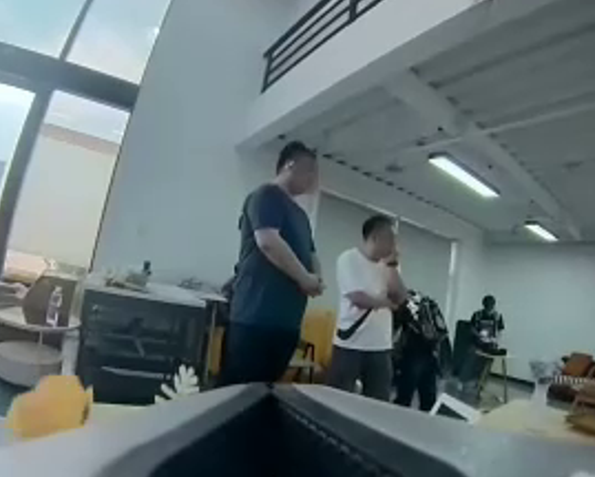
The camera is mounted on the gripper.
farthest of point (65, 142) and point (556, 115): point (65, 142)
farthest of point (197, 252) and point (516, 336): point (516, 336)
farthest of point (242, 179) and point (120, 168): point (242, 179)
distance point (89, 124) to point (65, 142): 1 foot
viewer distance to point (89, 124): 10 feet
